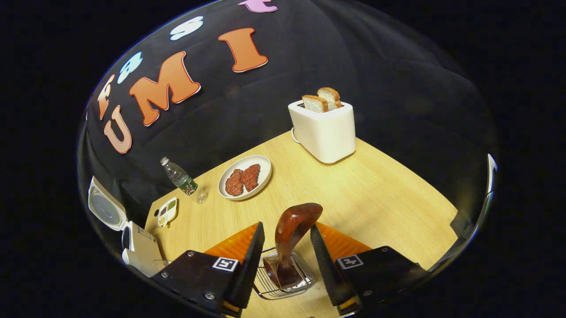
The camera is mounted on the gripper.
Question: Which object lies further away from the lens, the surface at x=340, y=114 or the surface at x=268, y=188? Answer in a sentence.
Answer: Seen from the camera, of the surface at x=340, y=114 and the surface at x=268, y=188 the further one is the surface at x=268, y=188.

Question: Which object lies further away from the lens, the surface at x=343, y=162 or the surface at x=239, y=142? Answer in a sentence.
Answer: Seen from the camera, of the surface at x=343, y=162 and the surface at x=239, y=142 the further one is the surface at x=239, y=142.

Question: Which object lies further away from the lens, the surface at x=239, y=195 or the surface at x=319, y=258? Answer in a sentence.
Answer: Seen from the camera, of the surface at x=239, y=195 and the surface at x=319, y=258 the further one is the surface at x=239, y=195.

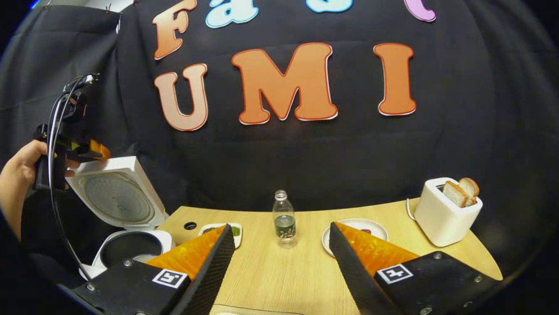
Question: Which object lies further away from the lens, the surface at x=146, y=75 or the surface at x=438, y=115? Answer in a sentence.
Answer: Seen from the camera, of the surface at x=146, y=75 and the surface at x=438, y=115 the further one is the surface at x=146, y=75.

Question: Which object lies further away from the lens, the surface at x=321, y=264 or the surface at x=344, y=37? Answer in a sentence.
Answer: Seen from the camera, of the surface at x=321, y=264 and the surface at x=344, y=37 the further one is the surface at x=344, y=37.

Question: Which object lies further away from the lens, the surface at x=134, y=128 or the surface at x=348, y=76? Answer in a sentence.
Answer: Seen from the camera, of the surface at x=134, y=128 and the surface at x=348, y=76 the further one is the surface at x=134, y=128.

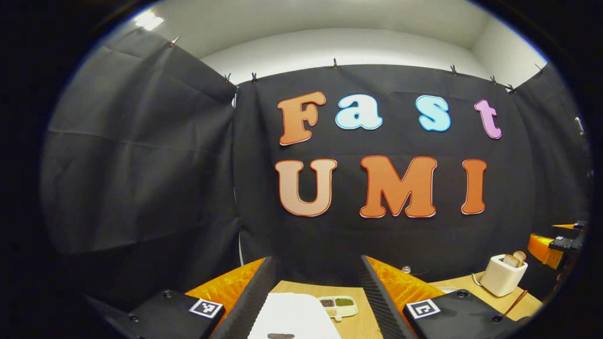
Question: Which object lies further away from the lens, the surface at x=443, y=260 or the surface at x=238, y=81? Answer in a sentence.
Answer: Seen from the camera, of the surface at x=443, y=260 and the surface at x=238, y=81 the further one is the surface at x=238, y=81.

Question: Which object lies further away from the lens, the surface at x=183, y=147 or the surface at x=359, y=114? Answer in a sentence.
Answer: Seen from the camera, of the surface at x=183, y=147 and the surface at x=359, y=114 the further one is the surface at x=359, y=114.

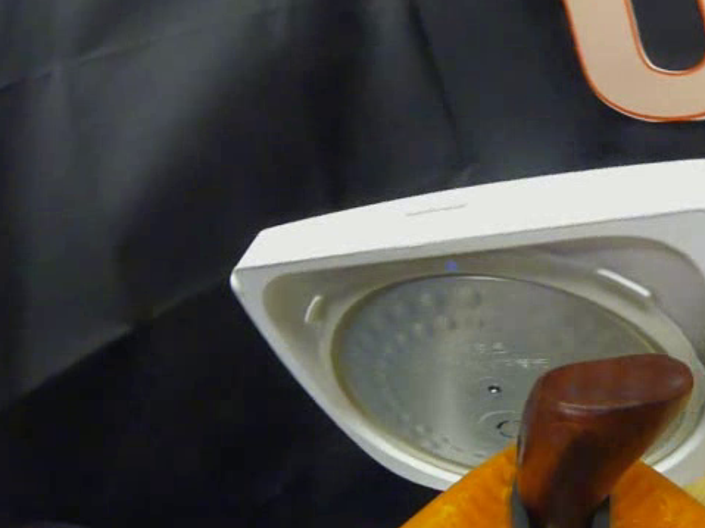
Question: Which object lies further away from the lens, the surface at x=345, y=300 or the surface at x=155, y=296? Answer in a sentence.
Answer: Seen from the camera, of the surface at x=345, y=300 and the surface at x=155, y=296 the further one is the surface at x=155, y=296.

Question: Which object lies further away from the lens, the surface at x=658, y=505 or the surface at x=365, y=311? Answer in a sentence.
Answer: Seen from the camera, of the surface at x=658, y=505 and the surface at x=365, y=311 the further one is the surface at x=365, y=311.

